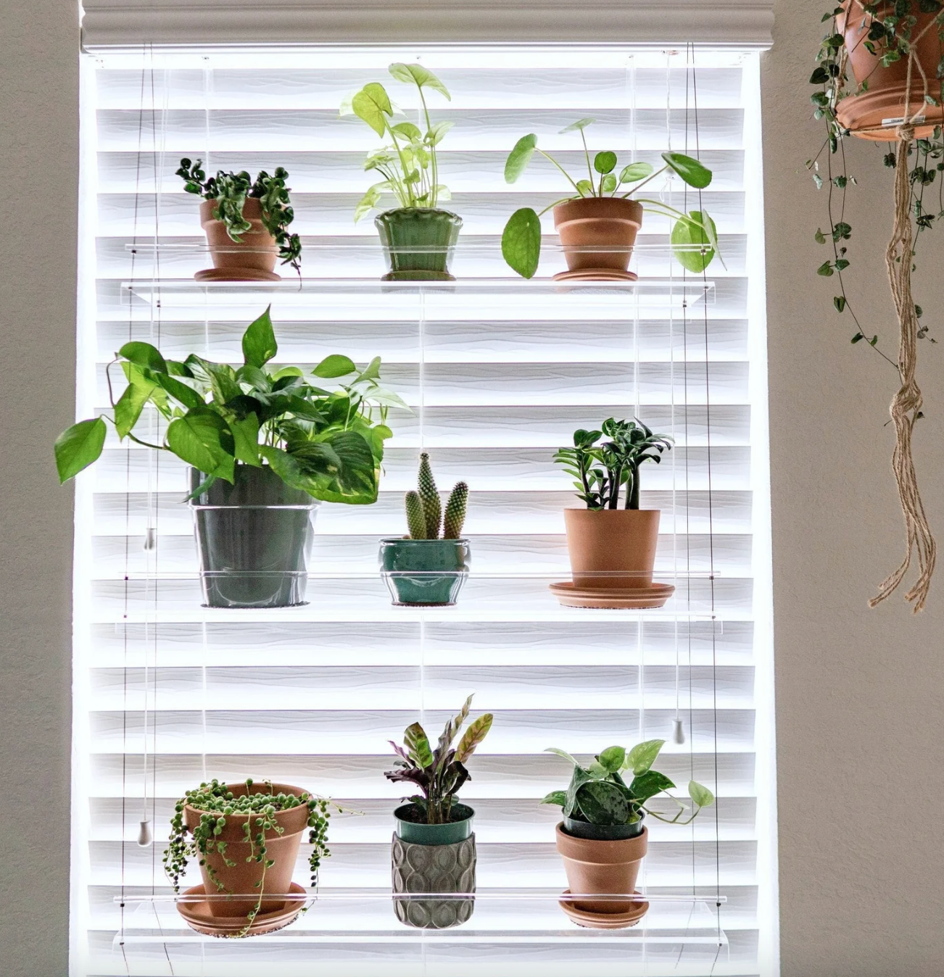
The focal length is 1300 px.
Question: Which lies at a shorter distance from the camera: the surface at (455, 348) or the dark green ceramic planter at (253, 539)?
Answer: the dark green ceramic planter at (253, 539)

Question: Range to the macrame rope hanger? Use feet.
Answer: 4.2 feet

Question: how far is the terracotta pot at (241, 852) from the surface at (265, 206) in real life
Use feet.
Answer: 2.1 feet

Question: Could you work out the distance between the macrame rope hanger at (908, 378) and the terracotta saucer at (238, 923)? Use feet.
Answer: 2.8 feet

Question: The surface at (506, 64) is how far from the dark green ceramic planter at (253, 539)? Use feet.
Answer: 2.0 feet

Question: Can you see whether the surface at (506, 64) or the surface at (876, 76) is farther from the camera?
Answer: the surface at (506, 64)

